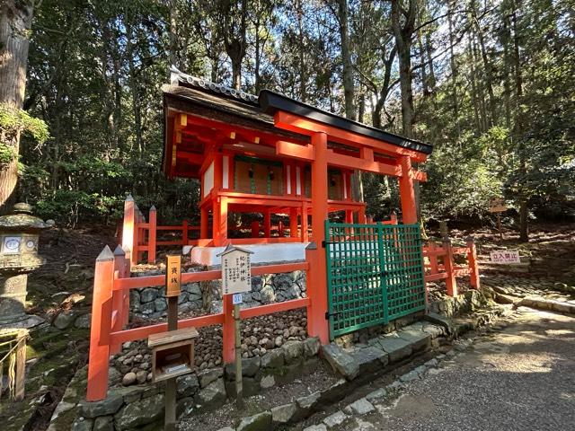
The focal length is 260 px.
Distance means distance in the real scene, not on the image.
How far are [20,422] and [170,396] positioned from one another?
197 cm

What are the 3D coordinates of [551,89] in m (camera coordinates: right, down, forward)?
(7.65, -3.66, 7.50)

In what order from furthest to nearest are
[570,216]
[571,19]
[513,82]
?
[570,216] → [513,82] → [571,19]

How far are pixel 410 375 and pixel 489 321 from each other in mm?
3320

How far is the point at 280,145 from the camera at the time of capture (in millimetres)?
3605

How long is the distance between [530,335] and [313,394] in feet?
15.3

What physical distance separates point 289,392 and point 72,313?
4903 millimetres

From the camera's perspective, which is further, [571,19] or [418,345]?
[571,19]

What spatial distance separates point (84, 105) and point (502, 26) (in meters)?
20.5

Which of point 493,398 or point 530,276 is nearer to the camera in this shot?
point 493,398

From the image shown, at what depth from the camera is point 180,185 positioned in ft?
43.2

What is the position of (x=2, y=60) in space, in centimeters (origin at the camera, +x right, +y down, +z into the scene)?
(-645, -351, 585)

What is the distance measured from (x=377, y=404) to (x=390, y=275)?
6.67ft

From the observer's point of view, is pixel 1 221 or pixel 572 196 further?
pixel 572 196

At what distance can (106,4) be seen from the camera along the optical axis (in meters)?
10.5

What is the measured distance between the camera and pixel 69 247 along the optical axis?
9.59m

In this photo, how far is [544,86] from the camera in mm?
7570

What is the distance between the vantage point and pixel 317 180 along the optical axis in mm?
3904

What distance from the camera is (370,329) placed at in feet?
13.8

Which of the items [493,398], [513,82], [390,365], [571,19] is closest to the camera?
[493,398]

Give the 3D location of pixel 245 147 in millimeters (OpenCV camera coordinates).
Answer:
(-992, -1611, 6137)

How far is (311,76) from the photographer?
56.7 ft

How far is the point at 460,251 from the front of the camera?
6457 mm
